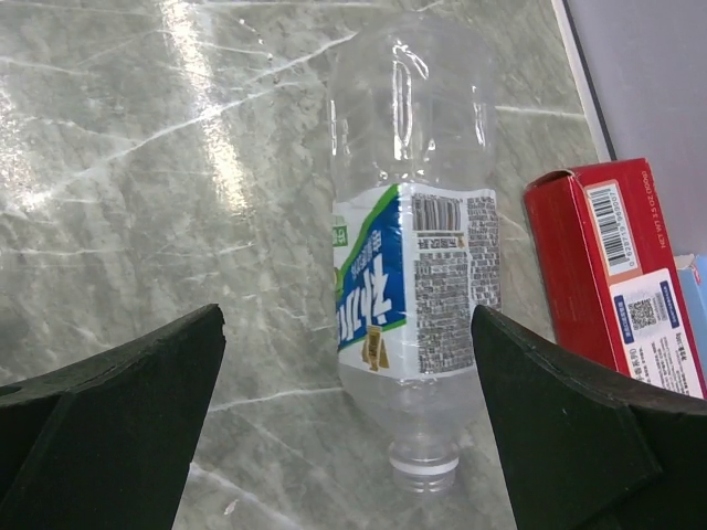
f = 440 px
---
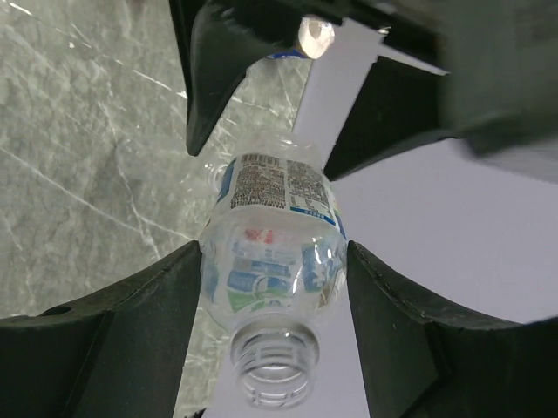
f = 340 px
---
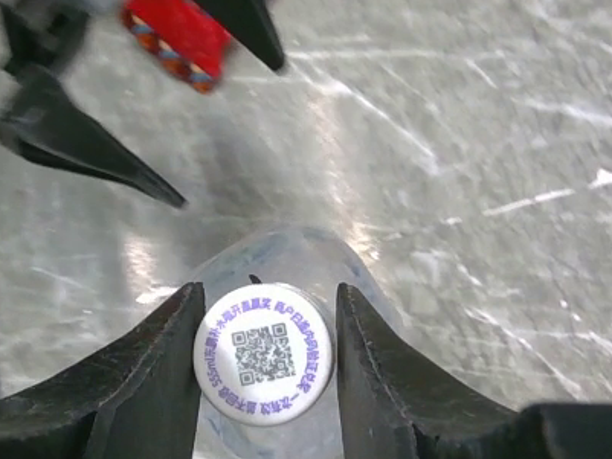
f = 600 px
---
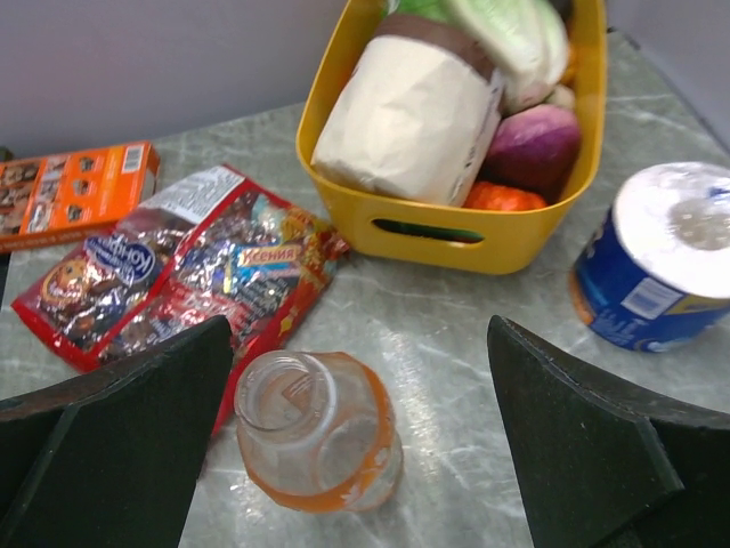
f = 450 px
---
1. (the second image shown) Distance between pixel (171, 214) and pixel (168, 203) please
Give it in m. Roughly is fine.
They're about 0.02 meters apart.
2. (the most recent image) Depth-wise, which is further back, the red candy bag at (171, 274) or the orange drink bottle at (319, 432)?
My answer is the red candy bag.
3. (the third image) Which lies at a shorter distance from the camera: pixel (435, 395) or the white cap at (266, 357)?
Pixel (435, 395) is closer.
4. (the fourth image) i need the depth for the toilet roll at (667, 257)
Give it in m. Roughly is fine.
I'd estimate 0.27 meters.
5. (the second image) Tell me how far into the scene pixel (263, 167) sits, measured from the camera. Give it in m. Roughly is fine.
It's about 0.18 meters away.
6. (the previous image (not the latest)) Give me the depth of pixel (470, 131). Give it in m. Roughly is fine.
It's about 0.41 meters away.
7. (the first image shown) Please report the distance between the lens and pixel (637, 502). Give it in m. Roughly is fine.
0.06 meters from the camera.
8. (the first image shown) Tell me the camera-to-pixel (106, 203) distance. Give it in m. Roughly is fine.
I'd estimate 0.20 meters.
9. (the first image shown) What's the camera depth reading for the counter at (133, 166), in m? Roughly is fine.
Roughly 0.20 meters.
